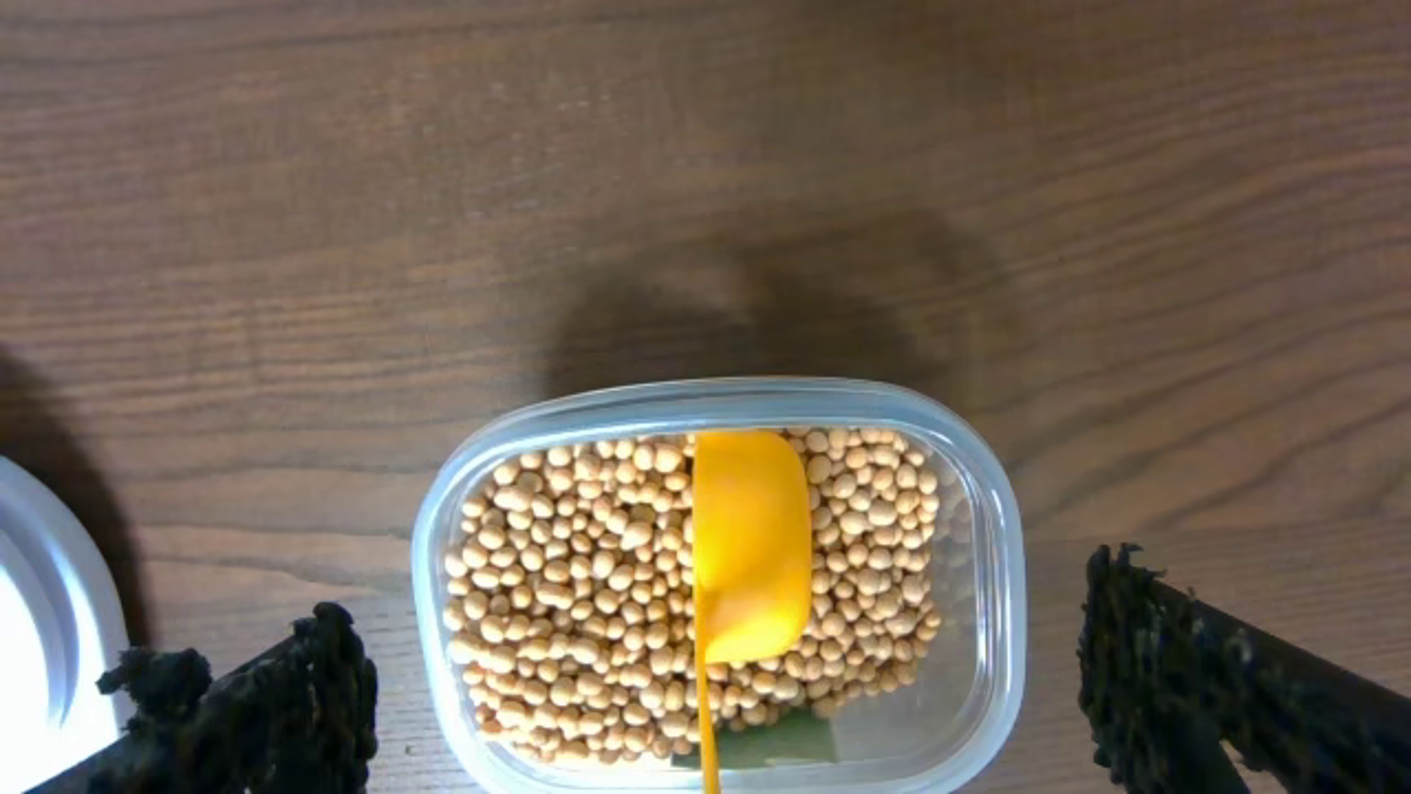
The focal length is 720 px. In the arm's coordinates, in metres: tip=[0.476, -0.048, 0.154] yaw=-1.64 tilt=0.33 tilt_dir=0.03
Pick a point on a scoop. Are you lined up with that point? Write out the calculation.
Scoop: at (752, 554)
Where the gripper would land: (713, 484)
Gap right in the image ~ 0.010 m
Gap up in the image ~ -0.019 m
Image right, in the arm's axes = (cos(yaw), sin(yaw)) = (cos(-1.64), sin(-1.64)) = (-0.069, -0.998)
Image up, in the arm's axes = (-sin(yaw), cos(yaw)) = (0.998, -0.069)
Move = gap right * image right + gap up * image up = 0.010 * (-0.069, -0.998) + (-0.019) * (0.998, -0.069) = (-0.020, -0.009) m
Goal = tip + move = (0.476, -0.048) + (-0.020, -0.009) = (0.456, -0.057) m
Distance to move = sqrt((-0.020)**2 + (-0.009)**2) = 0.022 m
Lined up (within 0.02 m)? 0.022 >= 0.02, so no
